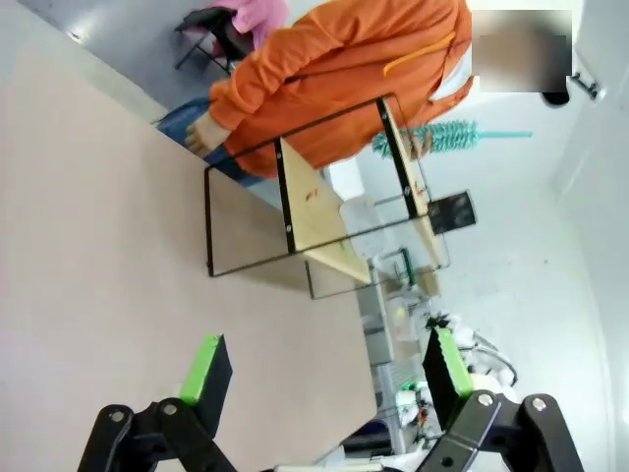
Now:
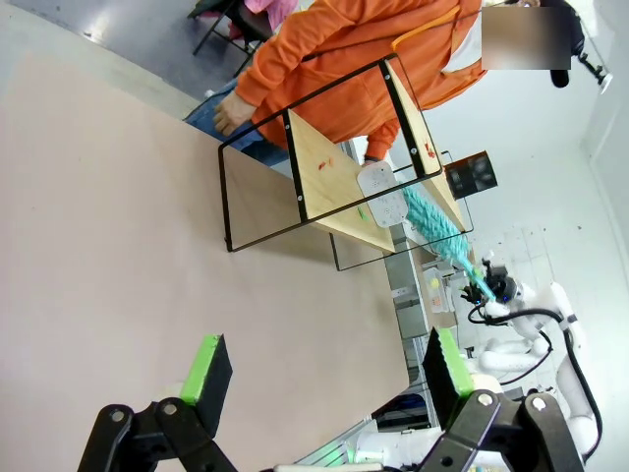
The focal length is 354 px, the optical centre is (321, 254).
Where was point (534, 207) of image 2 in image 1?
[500, 241]
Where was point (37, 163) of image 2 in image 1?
[23, 170]
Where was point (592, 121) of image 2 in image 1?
[563, 158]
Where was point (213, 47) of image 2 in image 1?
[195, 63]
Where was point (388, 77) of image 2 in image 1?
[385, 116]
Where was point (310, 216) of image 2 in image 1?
[298, 248]
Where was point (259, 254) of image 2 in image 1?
[240, 280]
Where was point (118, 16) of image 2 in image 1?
[106, 20]
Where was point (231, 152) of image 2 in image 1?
[216, 175]
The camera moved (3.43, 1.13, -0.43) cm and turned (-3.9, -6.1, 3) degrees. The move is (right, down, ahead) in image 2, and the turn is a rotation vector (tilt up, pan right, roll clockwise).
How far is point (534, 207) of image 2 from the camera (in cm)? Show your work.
Match in image 1: (500, 241)
Lens distortion: too large to triangulate
Depth ~ 261.1 cm
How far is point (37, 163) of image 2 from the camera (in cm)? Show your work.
Match in image 1: (23, 170)
Lens distortion: too large to triangulate
Depth ~ 29.9 cm
